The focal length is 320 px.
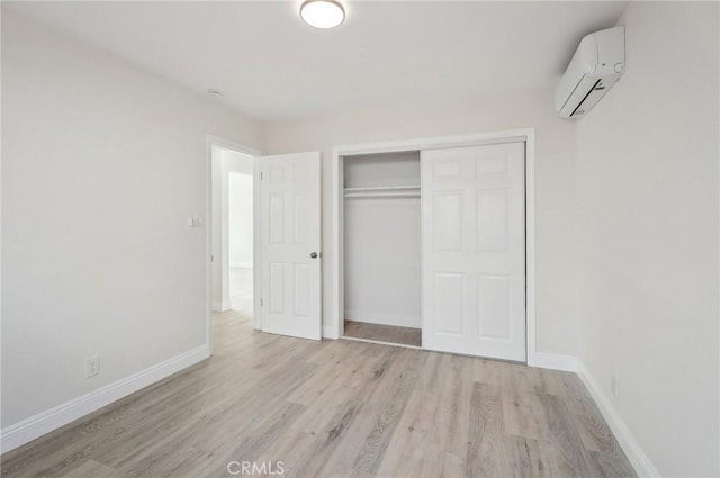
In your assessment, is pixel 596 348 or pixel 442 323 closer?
pixel 596 348

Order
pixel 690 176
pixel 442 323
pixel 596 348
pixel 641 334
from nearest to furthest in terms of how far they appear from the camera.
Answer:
1. pixel 690 176
2. pixel 641 334
3. pixel 596 348
4. pixel 442 323

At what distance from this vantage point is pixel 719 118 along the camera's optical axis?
112cm

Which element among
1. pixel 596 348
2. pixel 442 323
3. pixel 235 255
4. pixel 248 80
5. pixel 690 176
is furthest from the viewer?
pixel 235 255

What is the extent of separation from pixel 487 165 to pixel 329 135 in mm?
1757

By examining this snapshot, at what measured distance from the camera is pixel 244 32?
2.10 m

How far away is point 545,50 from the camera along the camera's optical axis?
7.52ft

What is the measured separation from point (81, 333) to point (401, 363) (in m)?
2.49

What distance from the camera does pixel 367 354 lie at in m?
3.22

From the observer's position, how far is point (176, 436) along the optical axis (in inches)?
76.9

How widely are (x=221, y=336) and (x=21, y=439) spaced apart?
6.26 ft

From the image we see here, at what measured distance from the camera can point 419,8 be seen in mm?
1863

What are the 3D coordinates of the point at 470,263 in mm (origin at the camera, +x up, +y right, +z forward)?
(-245, 1097, 3174)

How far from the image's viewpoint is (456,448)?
6.06ft

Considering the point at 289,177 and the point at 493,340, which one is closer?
the point at 493,340

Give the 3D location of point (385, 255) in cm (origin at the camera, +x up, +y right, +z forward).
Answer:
(-22, 34, 425)

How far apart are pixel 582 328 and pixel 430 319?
1310 mm

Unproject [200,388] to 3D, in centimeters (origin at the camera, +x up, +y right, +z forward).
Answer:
(-119, -127, 256)

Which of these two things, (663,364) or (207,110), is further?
(207,110)

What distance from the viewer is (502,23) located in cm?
200

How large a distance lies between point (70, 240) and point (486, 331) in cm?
344

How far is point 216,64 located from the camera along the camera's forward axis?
2.52 m

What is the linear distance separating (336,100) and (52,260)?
2615mm
